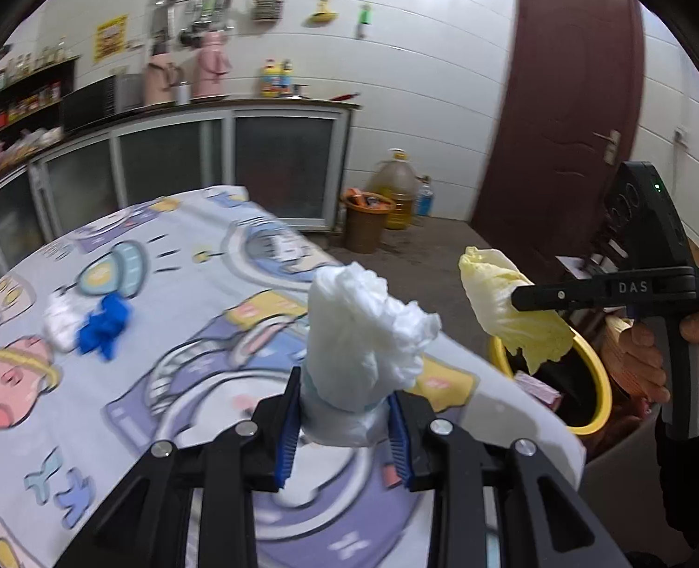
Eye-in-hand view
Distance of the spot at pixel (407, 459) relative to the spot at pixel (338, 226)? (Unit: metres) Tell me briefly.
About 1.39 meters.

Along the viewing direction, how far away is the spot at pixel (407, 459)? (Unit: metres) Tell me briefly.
Somewhere near 0.07 meters.

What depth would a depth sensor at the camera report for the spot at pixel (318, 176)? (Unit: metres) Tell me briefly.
It's roughly 1.23 meters from the lens.

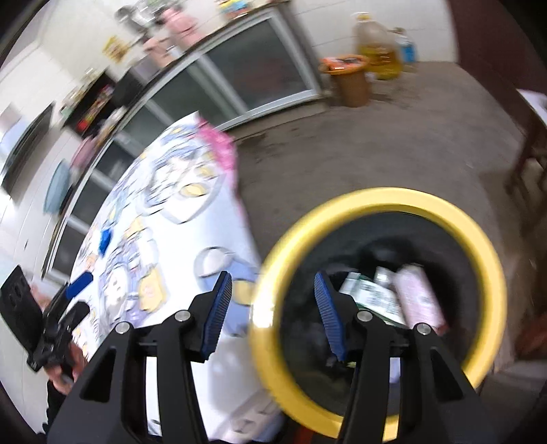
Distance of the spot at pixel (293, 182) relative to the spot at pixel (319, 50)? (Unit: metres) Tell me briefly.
About 1.14 meters.

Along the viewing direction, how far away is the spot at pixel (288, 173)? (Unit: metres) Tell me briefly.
Somewhere near 1.02 meters.

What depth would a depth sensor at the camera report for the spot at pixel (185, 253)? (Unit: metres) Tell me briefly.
It's roughly 0.27 meters from the lens.

